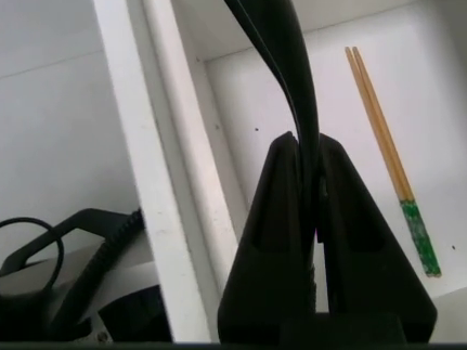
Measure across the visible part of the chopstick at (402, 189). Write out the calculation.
Real size ≈ 23.5 cm
Endpoints: (352, 50), (434, 275)
Apparent size = √((434 − 352)² + (275 − 50)²) = 239 px
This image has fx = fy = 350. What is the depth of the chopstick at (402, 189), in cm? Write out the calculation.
Distance = focal length × real size ÷ apparent size = 350 × 23.5 ÷ 239 = 34.4 cm
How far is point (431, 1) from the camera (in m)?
0.366
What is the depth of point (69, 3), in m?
0.813
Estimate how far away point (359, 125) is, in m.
0.353
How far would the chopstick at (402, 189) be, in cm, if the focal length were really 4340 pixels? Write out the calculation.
Distance = focal length × real size ÷ apparent size = 4340 × 23.5 ÷ 239 = 426.7 cm
